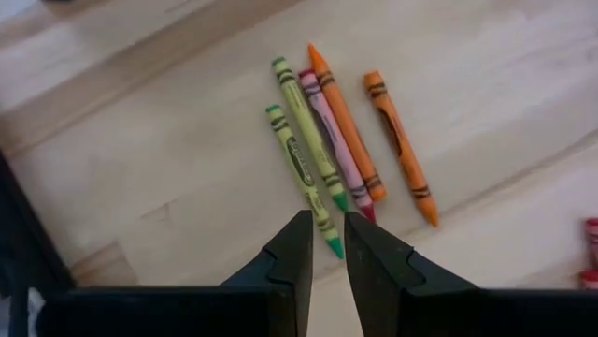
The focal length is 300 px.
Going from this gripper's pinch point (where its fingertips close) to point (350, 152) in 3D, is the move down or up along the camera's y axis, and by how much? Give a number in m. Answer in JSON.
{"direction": "up", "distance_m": 0.030}

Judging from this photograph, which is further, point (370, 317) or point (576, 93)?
point (576, 93)

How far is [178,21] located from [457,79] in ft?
0.52

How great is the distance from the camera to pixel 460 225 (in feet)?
0.57

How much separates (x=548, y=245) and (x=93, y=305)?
21.9 cm

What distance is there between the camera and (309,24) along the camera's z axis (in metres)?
0.17

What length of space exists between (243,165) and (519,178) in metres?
0.16

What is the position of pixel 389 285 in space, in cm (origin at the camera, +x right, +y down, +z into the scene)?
(1.9, 2.5, 6.5)

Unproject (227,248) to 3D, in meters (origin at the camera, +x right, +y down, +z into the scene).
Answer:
(-0.043, 0.045, 0.176)

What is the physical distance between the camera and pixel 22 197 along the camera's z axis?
17.4cm

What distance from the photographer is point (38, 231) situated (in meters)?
0.17

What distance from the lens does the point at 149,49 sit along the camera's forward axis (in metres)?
0.17

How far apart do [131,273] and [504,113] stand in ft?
0.77

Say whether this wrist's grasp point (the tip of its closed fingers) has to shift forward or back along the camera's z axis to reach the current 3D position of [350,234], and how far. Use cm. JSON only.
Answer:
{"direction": "back", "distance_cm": 1.7}

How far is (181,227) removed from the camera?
0.17 m

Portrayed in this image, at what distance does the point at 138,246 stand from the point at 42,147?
3.13 inches

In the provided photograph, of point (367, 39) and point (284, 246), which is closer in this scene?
point (284, 246)

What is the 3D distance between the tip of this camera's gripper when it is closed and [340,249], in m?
0.07

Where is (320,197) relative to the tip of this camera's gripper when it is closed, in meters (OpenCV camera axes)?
(0.001, -0.004, 0.062)

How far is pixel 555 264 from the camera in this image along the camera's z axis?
0.17 meters

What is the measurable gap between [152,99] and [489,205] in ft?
0.66

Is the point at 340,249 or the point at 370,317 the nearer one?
the point at 370,317

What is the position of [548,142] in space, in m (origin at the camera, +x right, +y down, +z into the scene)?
(0.140, -0.016, 0.170)

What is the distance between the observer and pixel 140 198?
0.17 meters

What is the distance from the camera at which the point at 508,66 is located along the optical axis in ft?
0.55
